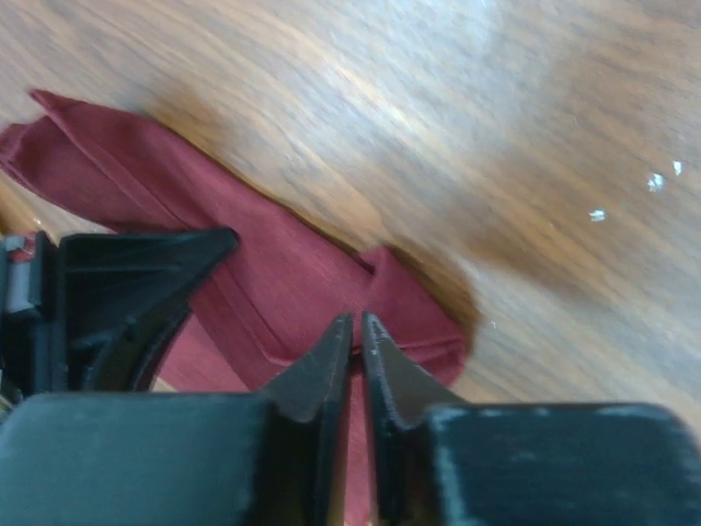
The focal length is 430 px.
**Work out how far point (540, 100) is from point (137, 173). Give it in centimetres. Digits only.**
19.2

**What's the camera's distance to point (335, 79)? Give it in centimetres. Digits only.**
18.1

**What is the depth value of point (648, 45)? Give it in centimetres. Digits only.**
12.7

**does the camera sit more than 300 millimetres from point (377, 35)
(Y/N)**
N.

